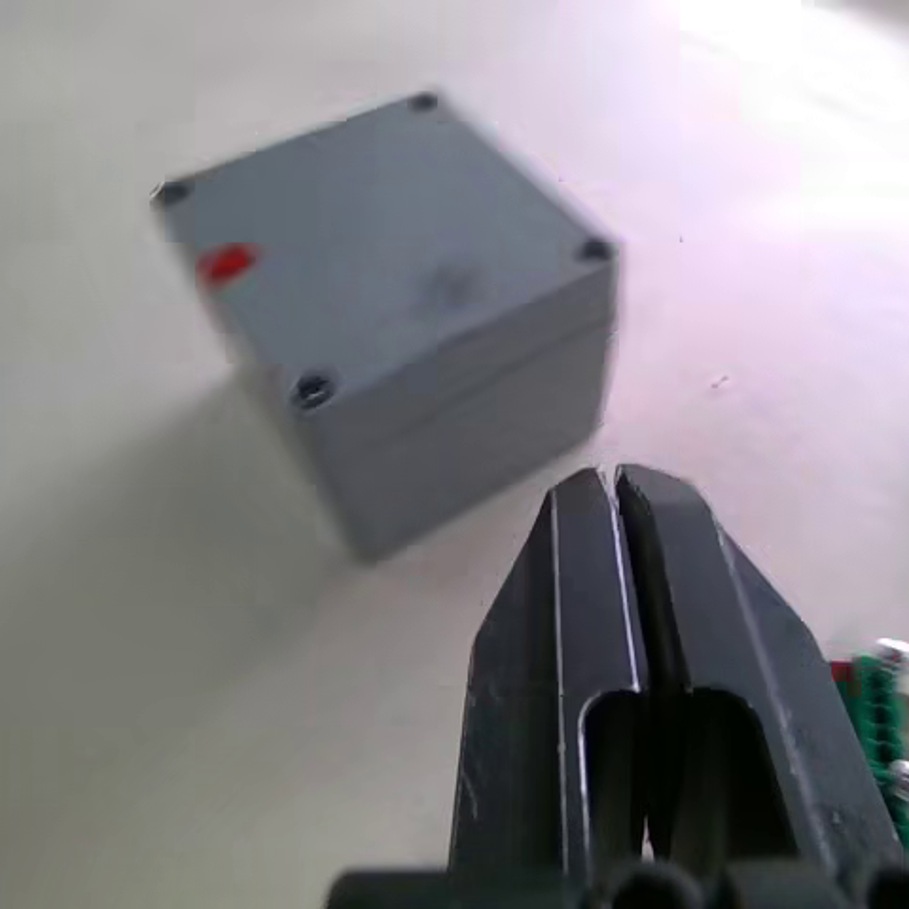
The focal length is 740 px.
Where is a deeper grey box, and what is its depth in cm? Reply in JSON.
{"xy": [413, 303], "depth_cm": 13.9}
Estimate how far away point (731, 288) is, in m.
0.22
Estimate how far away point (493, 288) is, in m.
0.14
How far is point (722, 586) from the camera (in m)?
0.07
